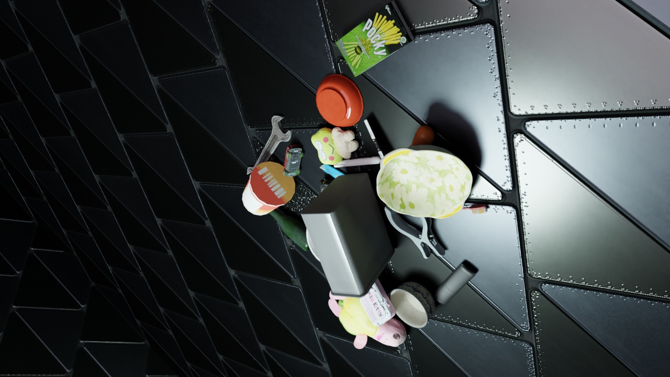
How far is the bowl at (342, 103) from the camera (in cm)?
106.4
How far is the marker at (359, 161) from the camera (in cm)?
111.9
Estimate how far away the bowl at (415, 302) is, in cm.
119.0
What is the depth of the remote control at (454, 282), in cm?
112.2
